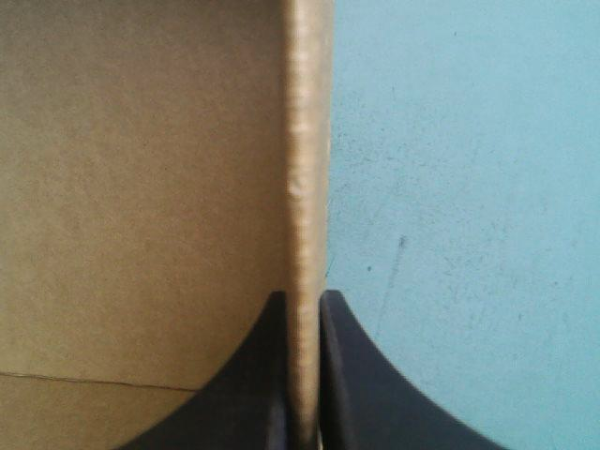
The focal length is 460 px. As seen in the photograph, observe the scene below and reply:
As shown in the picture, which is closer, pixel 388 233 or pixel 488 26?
pixel 388 233

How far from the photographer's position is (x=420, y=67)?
1.445 feet

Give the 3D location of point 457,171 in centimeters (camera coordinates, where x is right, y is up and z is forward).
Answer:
(14.2, 2.9, 41.6)

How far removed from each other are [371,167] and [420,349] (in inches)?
6.24

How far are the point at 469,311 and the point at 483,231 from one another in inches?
2.77

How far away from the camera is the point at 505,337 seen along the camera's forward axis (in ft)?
1.25

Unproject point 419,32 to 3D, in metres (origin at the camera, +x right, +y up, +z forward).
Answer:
(0.116, 0.165, 0.449)

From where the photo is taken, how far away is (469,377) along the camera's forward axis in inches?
14.66

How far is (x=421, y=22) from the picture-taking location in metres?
0.45

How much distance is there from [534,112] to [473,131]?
0.06 meters

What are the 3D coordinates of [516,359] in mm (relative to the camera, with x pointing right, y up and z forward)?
(175, -126, 377)

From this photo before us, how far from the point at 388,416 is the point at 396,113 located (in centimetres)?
38.6

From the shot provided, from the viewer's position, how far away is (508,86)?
439mm

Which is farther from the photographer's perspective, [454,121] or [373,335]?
[454,121]

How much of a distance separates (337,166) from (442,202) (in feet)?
0.32

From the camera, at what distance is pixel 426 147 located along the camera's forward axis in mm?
421

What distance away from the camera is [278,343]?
91mm

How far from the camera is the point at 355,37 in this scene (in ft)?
1.46

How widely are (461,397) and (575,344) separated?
4.14 inches

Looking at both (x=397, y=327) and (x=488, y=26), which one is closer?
(x=397, y=327)

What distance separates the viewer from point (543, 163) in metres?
0.42
